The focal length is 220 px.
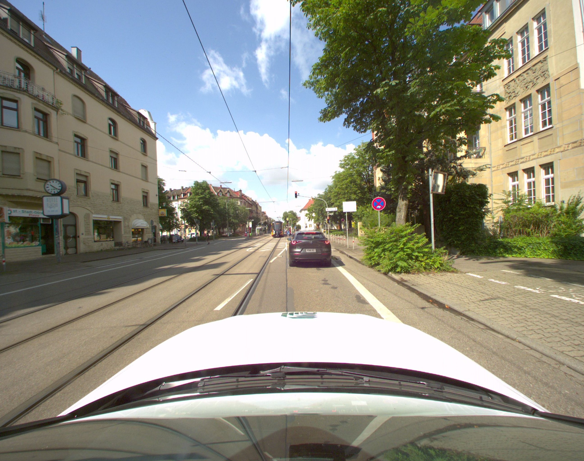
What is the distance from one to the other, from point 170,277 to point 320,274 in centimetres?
531

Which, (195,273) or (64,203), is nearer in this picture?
(195,273)

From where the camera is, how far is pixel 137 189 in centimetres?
2718

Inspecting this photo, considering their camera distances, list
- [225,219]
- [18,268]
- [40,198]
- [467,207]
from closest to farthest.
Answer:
[467,207], [18,268], [40,198], [225,219]

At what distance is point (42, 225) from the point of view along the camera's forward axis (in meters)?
16.6

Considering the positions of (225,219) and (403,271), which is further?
(225,219)

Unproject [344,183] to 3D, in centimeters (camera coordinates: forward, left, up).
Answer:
(3485, -777, 716)

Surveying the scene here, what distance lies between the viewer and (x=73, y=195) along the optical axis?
18806 millimetres

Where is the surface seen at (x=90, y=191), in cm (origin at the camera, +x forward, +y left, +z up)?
(2038, 1923, 345)

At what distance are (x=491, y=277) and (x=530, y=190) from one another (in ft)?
47.5

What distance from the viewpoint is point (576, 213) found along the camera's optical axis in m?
10.4

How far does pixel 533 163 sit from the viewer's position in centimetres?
1213

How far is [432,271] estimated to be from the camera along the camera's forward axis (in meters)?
6.97

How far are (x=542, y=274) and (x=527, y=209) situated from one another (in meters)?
9.03

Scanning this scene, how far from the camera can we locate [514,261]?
7596 mm

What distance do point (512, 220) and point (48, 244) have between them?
31.2m

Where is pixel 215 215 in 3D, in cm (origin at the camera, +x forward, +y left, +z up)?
(4955, 1815, 311)

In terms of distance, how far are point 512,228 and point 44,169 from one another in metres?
30.1

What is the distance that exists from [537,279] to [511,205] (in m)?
11.1

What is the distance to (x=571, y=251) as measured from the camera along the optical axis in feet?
27.1

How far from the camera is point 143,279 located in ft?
25.0

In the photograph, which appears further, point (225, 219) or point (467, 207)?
point (225, 219)

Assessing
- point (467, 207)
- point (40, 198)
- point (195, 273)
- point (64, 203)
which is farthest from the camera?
point (40, 198)
